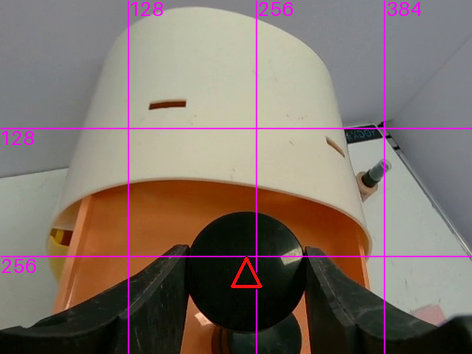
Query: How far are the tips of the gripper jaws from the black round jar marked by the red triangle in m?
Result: 0.018
